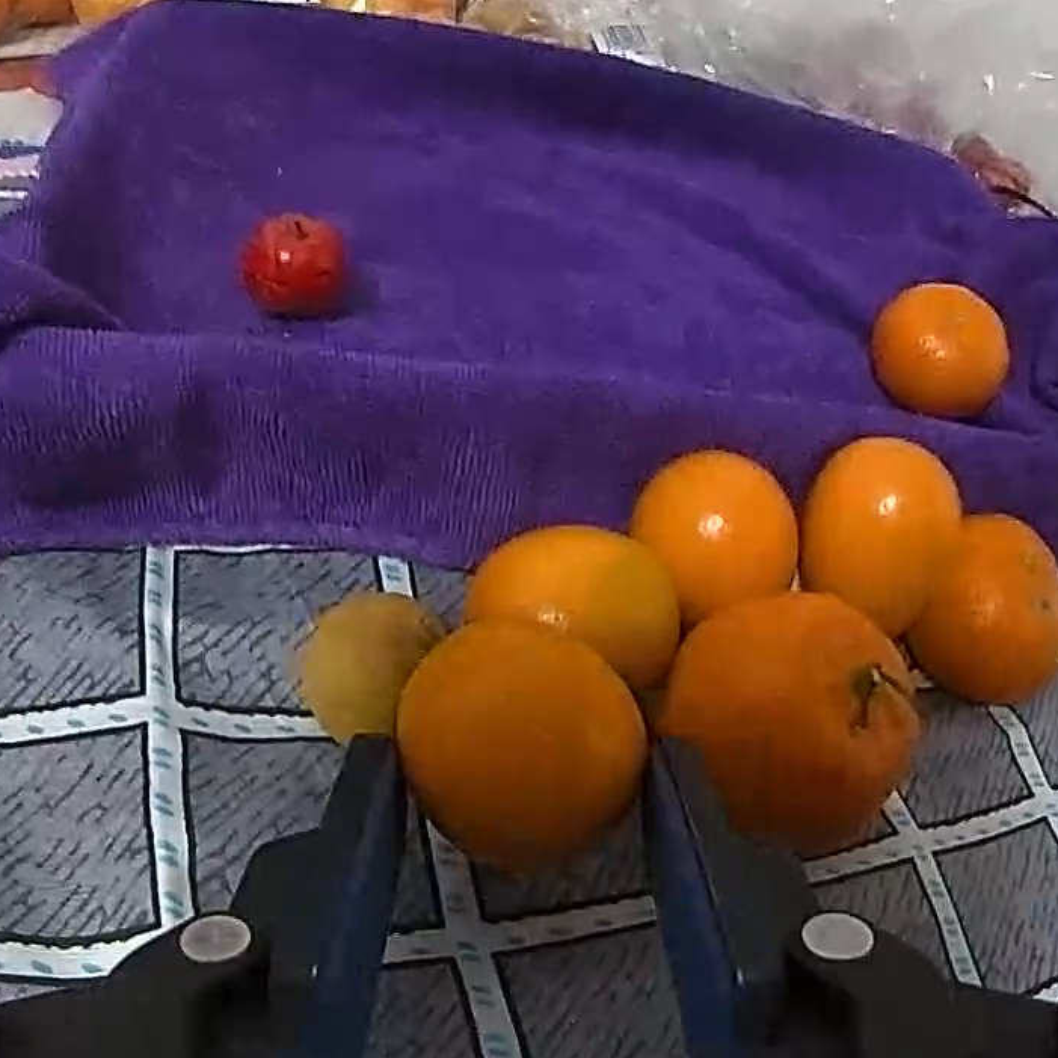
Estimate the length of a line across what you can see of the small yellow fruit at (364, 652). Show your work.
True span ≈ 2.4 cm
Edge pixels: (324, 731), (394, 594)
Span in pixels = √((394 − 324)² + (731 − 594)²) = 154 px
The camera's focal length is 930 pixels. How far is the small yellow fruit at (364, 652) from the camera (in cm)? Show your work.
Distance from the camera = focal length × true span / span in pixels = 930 × 2.4 / 154 = 14.5 cm
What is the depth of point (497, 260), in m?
0.248
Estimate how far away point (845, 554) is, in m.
0.166
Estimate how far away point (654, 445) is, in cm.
16.8
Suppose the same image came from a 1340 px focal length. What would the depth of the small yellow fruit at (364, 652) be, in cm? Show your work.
Distance from the camera = focal length × true span / span in pixels = 1340 × 2.4 / 154 = 20.9 cm
